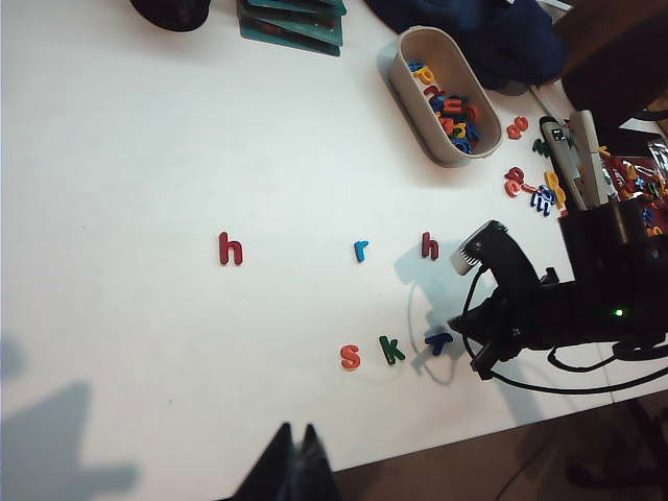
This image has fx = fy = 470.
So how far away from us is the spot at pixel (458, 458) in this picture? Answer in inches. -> 52 inches.
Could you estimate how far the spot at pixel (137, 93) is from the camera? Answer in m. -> 0.47 metres.
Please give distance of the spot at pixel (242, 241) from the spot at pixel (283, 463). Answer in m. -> 0.39 metres.
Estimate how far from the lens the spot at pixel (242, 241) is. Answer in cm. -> 47 centimetres.
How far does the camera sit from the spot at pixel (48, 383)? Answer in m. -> 0.36 metres.
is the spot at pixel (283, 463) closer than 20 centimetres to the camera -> Yes.
